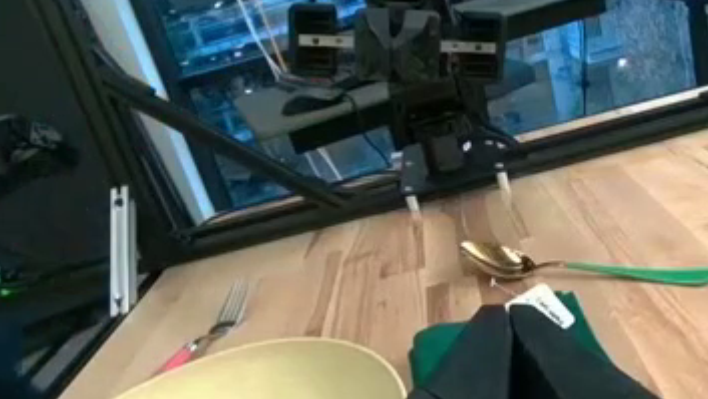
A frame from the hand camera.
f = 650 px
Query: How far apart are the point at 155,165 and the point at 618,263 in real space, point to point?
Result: About 22.0 inches, straight-line.
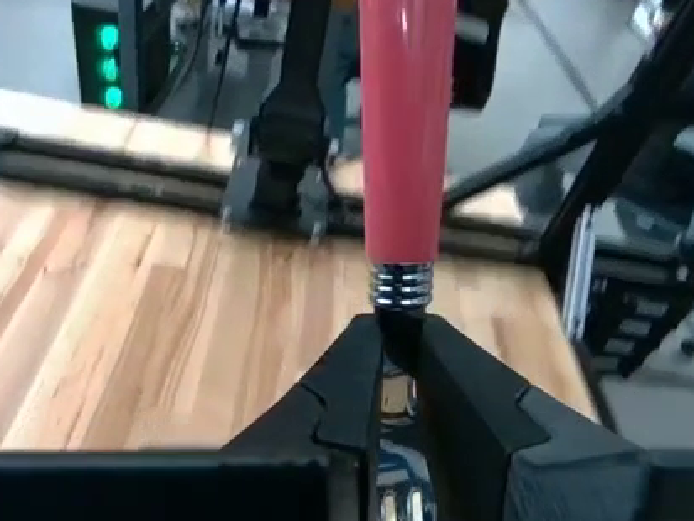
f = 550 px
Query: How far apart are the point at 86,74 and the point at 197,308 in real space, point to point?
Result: About 73.5 inches, straight-line.
